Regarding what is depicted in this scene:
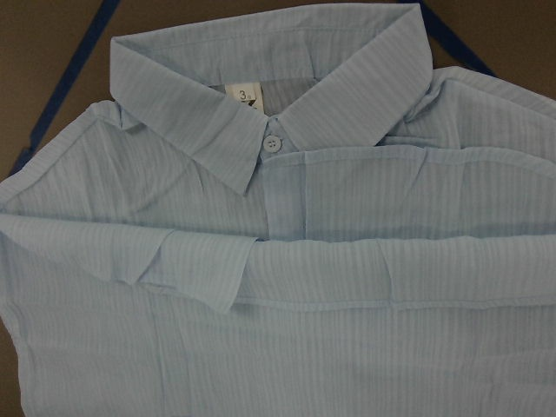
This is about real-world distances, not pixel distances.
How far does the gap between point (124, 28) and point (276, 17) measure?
0.107 metres

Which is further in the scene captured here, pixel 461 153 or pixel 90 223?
pixel 90 223

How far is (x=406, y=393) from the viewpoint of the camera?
1.055 feet

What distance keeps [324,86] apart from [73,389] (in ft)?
1.240

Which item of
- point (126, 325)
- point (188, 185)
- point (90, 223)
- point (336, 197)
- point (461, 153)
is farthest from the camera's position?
point (126, 325)

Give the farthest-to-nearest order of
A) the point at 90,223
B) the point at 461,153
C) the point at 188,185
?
the point at 90,223, the point at 188,185, the point at 461,153

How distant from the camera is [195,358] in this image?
35.7 centimetres

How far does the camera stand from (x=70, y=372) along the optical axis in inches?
15.49

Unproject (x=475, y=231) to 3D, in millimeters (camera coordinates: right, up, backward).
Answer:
(133, -16, -272)

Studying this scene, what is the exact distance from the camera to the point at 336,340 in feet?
1.053

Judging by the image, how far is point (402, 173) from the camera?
0.883 feet

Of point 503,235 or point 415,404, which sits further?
point 415,404

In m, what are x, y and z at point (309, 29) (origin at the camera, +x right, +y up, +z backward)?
(0.019, 0.111, -0.252)

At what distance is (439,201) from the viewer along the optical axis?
27.0cm

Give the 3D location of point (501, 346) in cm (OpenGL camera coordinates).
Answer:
(16.1, -10.1, -29.0)

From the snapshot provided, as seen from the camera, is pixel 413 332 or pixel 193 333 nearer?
pixel 413 332

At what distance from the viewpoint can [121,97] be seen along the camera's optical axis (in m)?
0.290

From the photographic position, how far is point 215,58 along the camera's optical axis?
26.9cm

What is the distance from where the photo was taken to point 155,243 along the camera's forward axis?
0.321m

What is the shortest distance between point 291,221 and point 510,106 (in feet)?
0.520

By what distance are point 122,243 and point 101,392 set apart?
0.170m

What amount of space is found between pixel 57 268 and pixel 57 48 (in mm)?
186

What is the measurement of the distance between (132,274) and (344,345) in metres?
0.184
